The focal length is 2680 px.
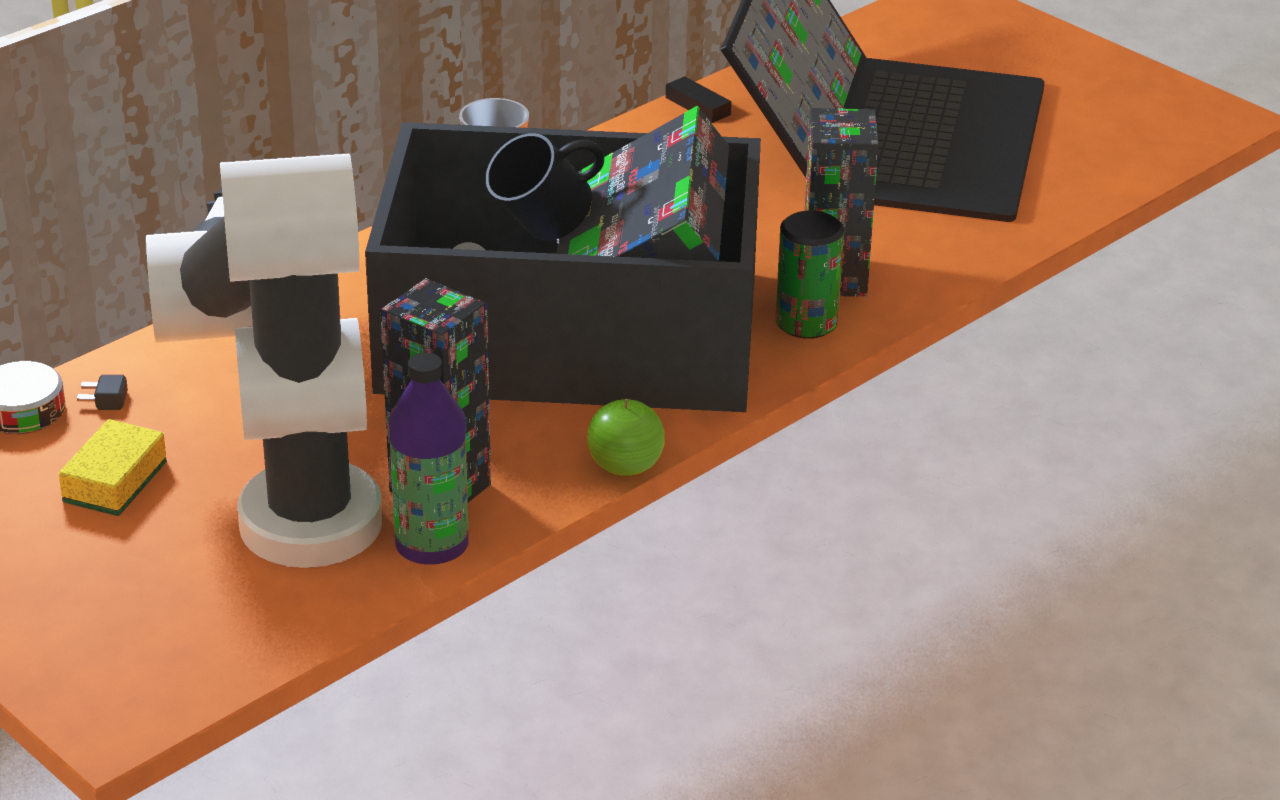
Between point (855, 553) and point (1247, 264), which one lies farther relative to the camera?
point (1247, 264)

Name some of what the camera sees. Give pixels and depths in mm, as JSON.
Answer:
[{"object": "block", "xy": [698, 96], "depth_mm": 3203}, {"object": "box", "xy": [658, 196], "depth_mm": 2667}]

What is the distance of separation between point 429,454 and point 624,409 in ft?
0.792

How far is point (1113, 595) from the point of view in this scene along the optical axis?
3543 mm

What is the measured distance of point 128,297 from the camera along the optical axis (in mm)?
3239

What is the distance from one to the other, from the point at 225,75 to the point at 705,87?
57.4 cm

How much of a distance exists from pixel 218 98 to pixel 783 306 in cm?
81.1

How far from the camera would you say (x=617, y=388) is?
8.842ft

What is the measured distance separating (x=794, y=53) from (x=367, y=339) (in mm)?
658

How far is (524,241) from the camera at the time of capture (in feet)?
9.496

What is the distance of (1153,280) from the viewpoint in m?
4.182

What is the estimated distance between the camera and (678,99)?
3220 millimetres

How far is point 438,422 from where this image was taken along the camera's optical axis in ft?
7.915

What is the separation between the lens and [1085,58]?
3.337 m

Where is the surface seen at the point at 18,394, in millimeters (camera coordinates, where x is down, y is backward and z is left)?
(-5, -2649, 615)

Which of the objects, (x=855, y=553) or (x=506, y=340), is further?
(x=855, y=553)

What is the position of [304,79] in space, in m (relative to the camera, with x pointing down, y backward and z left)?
(-0.394, -3.287, 0.412)

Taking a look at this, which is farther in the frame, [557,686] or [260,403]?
[557,686]
